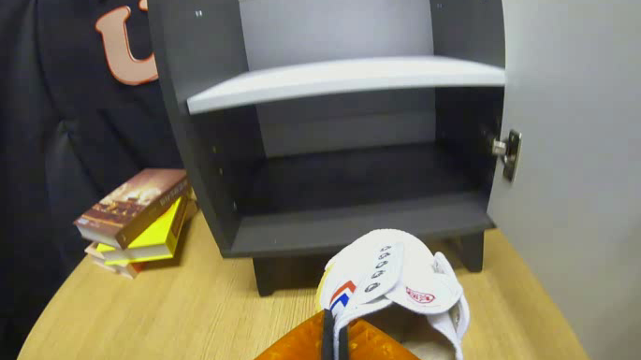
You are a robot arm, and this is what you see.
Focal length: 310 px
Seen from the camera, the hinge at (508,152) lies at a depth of 283 mm.
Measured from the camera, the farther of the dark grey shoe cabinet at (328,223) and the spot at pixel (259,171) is the spot at pixel (259,171).
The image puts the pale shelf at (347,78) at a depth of 274 mm.
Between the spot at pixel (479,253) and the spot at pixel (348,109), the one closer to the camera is the spot at pixel (479,253).
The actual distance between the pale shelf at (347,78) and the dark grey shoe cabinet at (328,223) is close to 202 mm.
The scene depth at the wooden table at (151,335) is 353 mm.
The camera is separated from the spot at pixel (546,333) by 262 mm.
